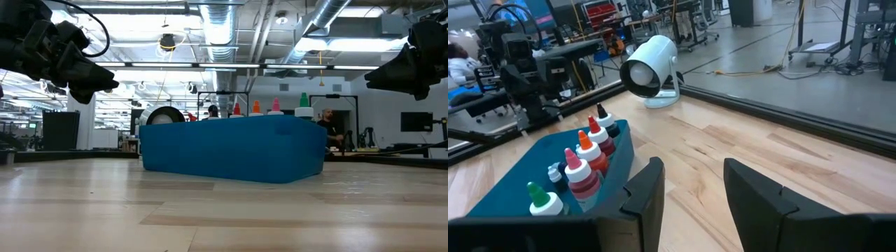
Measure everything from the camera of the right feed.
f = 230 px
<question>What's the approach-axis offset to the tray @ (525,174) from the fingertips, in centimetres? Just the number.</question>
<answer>23.0</answer>
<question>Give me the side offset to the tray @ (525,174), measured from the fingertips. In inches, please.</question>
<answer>10.2 to the left</answer>
